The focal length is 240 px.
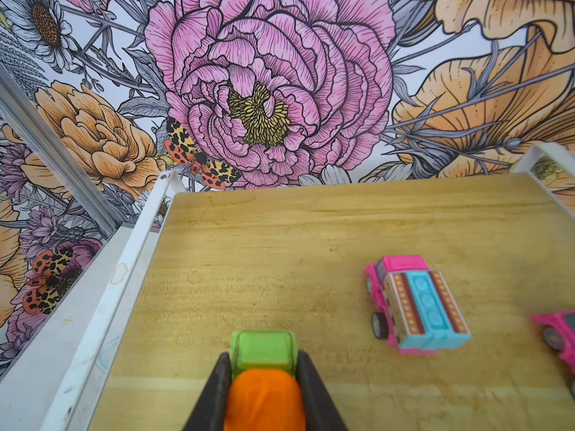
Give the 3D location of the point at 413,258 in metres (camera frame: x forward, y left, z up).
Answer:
(0.131, -0.064, -0.021)

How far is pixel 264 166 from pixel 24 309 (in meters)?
0.608

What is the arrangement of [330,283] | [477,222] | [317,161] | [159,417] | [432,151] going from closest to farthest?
[159,417]
[330,283]
[477,222]
[432,151]
[317,161]

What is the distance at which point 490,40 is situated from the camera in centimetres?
27.4

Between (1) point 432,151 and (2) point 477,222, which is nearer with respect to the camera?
(2) point 477,222

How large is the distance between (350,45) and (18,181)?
2.150 ft

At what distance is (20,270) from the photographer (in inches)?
18.14

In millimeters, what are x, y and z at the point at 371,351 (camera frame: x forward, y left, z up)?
(128, -43, -66)

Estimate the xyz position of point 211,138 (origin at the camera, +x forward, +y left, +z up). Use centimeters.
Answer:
(41.7, 13.5, 12.5)

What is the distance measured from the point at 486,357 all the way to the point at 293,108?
1.060 feet

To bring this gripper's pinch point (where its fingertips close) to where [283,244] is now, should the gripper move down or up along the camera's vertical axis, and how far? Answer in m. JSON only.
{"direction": "up", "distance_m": 0.035}

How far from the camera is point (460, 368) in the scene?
0.123 metres

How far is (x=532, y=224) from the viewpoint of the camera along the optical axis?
178 mm

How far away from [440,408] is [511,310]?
2.65 inches

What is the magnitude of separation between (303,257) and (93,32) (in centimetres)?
43.4

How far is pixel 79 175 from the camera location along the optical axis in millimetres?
548

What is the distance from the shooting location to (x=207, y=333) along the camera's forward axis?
134 mm

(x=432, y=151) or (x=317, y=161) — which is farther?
(x=317, y=161)

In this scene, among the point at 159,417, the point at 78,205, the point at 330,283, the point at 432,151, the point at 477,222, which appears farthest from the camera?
the point at 78,205

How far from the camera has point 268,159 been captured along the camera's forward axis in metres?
0.426

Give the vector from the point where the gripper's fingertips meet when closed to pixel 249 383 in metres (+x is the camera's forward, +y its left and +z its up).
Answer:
(-0.016, 0.002, 0.004)

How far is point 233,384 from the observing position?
0.076 meters

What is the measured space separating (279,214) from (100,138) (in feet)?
1.629

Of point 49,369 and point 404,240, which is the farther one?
point 49,369

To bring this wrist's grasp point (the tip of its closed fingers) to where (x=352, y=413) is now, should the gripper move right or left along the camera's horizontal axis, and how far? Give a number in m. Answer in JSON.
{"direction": "right", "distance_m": 0.040}

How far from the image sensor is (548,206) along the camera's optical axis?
7.39 inches

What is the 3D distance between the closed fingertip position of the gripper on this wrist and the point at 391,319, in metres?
0.065
